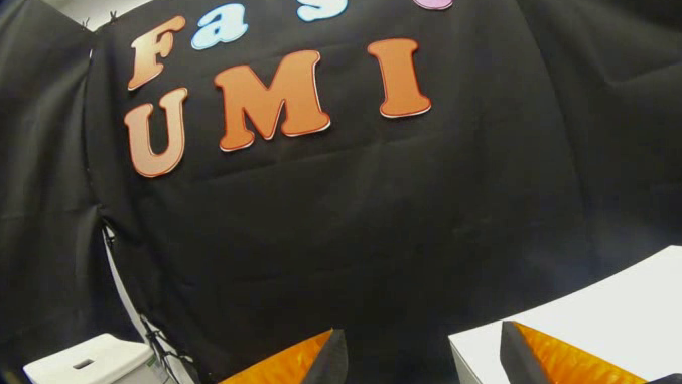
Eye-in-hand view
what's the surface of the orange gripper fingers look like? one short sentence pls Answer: The orange surface looks shiny and textured, with a mottled pattern.
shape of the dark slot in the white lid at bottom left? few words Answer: Small elongated slot
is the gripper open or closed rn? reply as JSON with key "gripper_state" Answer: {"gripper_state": "open"}
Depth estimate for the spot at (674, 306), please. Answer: approximately 24.9 centimetres
